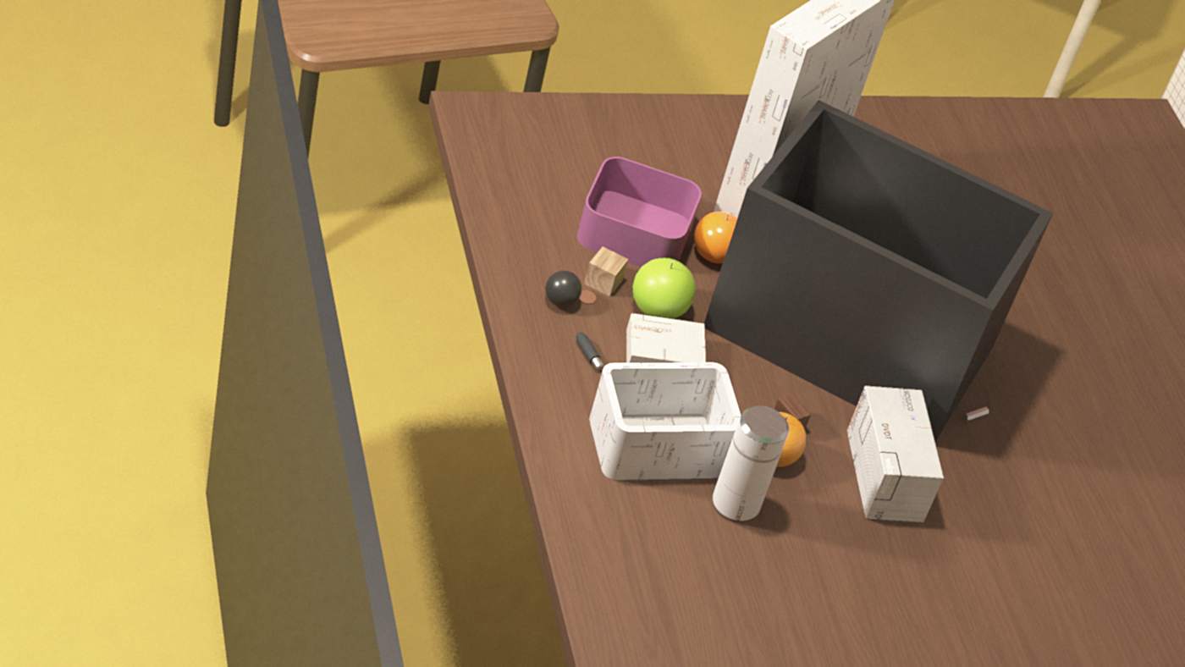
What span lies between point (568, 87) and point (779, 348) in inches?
65.69

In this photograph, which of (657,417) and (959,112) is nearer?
(657,417)

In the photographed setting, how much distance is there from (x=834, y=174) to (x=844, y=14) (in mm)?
191

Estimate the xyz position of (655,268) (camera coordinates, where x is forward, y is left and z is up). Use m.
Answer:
(2.583, -0.073, 0.075)

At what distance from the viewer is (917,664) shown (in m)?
2.33

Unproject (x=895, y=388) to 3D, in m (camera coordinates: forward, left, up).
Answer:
(2.501, -0.338, -0.062)

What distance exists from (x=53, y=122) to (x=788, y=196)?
1.65m

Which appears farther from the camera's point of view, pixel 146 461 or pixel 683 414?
pixel 146 461

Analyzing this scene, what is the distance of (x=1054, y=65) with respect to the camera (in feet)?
14.79

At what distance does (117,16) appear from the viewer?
13.313ft

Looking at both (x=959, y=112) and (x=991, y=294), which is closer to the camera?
(x=991, y=294)

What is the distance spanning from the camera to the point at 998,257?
259.9cm

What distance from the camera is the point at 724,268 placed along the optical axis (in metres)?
2.55

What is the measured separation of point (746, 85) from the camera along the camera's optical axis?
4270mm

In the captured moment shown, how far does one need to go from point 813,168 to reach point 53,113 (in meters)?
1.69

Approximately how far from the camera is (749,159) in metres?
2.65

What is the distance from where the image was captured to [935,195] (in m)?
2.59
